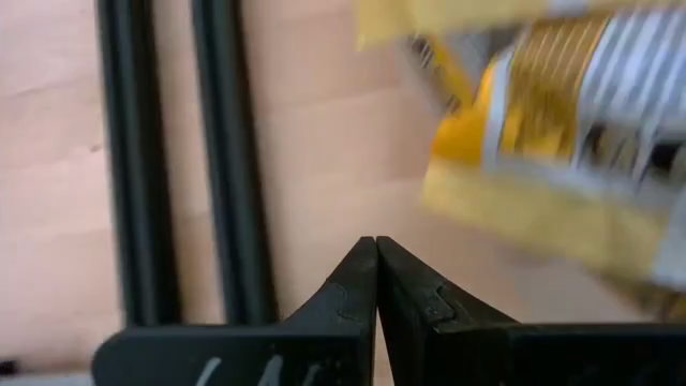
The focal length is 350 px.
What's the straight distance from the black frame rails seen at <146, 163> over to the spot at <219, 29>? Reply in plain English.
It's about 0.078 m.
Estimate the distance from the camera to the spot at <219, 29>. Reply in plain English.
The camera is 0.174 m from the spot at <219, 29>.
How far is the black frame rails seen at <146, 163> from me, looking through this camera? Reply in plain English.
0.177 m, roughly.
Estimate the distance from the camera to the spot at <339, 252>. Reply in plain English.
The spot at <339, 252> sits about 0.172 m away.
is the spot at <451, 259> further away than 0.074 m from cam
Yes
